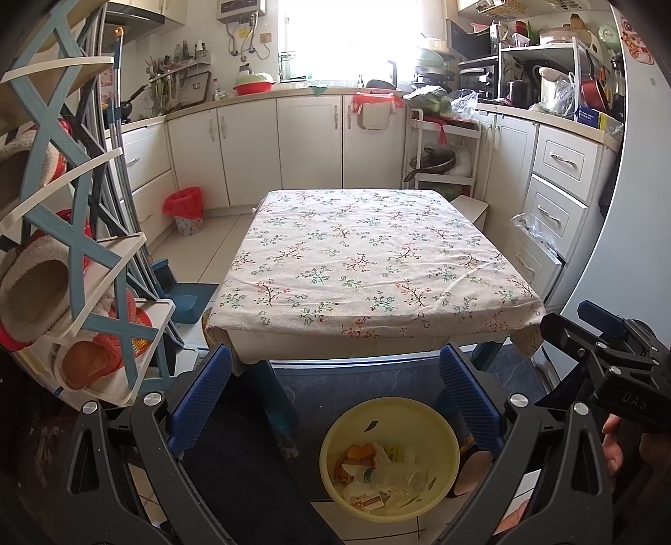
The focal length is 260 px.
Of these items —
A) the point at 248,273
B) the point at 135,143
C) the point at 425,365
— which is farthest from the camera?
the point at 135,143

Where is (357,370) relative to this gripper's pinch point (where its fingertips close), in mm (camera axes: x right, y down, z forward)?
(68, 248, 579)

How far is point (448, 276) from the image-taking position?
1.222 ft

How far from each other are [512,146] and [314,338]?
1.164 metres

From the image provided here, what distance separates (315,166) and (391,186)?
474 mm

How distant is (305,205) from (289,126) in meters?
0.946

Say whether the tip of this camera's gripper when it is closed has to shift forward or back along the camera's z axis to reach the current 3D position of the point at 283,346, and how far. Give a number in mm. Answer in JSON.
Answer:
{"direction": "forward", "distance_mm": 189}

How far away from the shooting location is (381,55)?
1.346 meters

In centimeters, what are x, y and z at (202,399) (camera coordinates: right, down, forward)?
(-4.8, 4.7, 7.8)

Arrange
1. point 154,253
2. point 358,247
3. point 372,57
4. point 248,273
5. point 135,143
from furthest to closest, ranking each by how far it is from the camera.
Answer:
point 372,57, point 154,253, point 135,143, point 358,247, point 248,273

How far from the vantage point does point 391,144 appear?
1325 millimetres

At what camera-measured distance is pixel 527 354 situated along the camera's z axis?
351 millimetres

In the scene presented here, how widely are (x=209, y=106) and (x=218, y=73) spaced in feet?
1.883

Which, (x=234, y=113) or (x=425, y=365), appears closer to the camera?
(x=425, y=365)

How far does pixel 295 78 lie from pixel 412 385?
79.78 inches

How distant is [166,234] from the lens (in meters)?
1.362

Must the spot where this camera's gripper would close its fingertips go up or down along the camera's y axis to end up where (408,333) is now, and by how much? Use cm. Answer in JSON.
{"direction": "down", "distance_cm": 4.0}

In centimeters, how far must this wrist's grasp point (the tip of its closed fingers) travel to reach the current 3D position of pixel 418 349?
23.7

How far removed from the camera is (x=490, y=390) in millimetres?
70

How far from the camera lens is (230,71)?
1.352 meters

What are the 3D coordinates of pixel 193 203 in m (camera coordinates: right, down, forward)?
(-0.819, -0.406, 1.317)

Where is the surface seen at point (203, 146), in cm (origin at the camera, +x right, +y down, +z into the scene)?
(-78.8, -76.5, 128.6)

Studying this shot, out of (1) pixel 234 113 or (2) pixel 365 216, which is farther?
(1) pixel 234 113

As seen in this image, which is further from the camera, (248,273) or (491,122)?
(491,122)

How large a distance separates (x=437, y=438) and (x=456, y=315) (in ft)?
0.770

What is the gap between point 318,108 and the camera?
120.8 centimetres

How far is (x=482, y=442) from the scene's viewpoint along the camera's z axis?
0.062m
